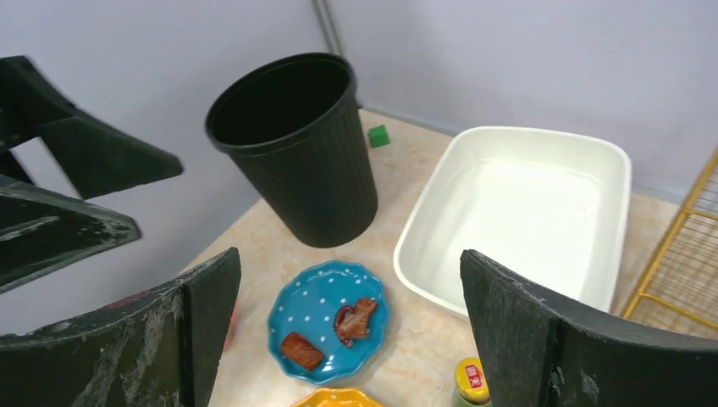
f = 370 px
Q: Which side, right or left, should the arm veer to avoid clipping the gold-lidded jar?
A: Left.
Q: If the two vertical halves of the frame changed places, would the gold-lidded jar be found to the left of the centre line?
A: Yes.
